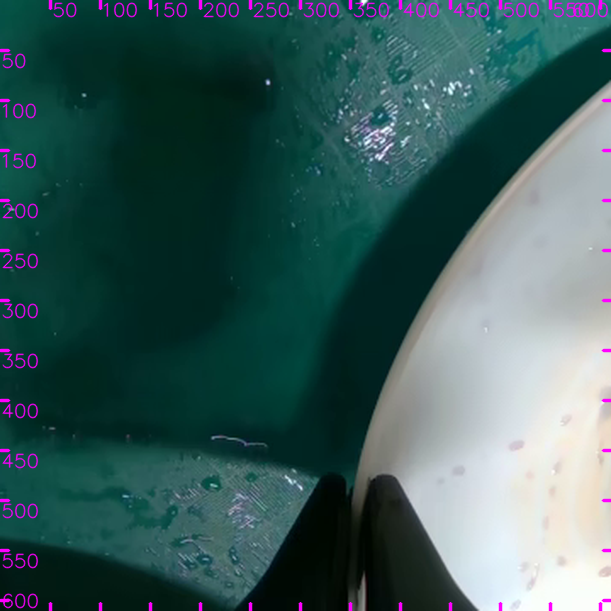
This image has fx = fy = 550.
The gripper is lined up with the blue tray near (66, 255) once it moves 4 cm left and 4 cm up.
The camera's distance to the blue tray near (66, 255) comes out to 8 cm.
